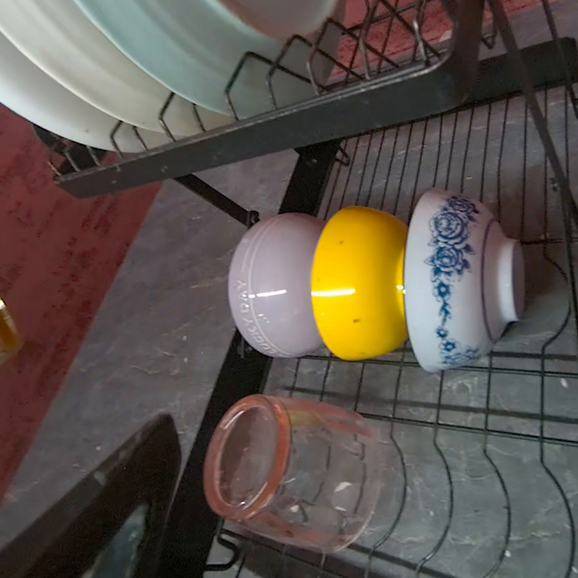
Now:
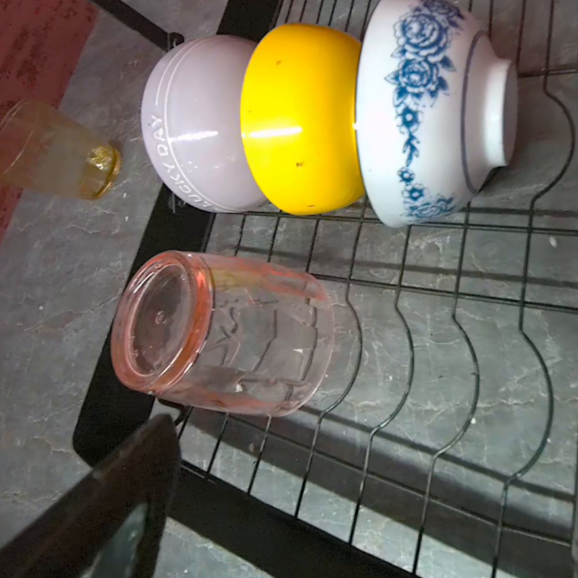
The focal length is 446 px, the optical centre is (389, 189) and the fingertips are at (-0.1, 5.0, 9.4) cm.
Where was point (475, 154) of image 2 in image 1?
[493, 314]
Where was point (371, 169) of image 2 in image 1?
[414, 327]
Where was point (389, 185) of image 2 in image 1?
[429, 339]
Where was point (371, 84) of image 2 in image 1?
[415, 264]
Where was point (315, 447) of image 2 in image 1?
out of view
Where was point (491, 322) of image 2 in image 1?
[517, 457]
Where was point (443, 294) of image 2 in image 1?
[474, 431]
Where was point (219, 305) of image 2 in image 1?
[294, 442]
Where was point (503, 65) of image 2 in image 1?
[510, 244]
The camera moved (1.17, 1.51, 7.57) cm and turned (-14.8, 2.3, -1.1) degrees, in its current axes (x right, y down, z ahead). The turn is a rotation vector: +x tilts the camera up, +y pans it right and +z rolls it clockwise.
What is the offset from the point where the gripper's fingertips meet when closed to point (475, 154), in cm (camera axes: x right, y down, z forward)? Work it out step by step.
Same point in image 1: (493, 314)
Lens distortion: small, but non-square pixels can throw off triangulation
Depth by eye ≈ 20.4 cm
Right of the camera = (x - centre x) * depth / focal length = (475 - 389) * 20.4 / 446 = 3.9 cm
Down from the camera = (y - centre y) * depth / focal length = (154 - 189) * 20.4 / 446 = -1.6 cm
From the fingertips = (right, down, depth) - fingertips = (3.9, -1.6, 20.4) - (-0.1, 5.0, 9.4) = (4.0, -6.6, 11.0) cm
Between the fingers? no
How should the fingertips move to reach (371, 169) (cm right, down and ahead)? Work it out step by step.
Same point in image 1: (414, 327)
Lens distortion: small, but non-square pixels can throw off triangulation
Depth by eye ≈ 19.6 cm
Right of the camera = (x - centre x) * depth / focal length = (371 - 389) * 19.6 / 446 = -0.8 cm
Down from the camera = (y - centre y) * depth / focal length = (169 - 189) * 19.6 / 446 = -0.9 cm
From the fingertips = (right, down, depth) - fingertips = (-0.8, -0.9, 19.6) - (-0.1, 5.0, 9.4) = (-0.7, -5.9, 10.2) cm
Between the fingers? no
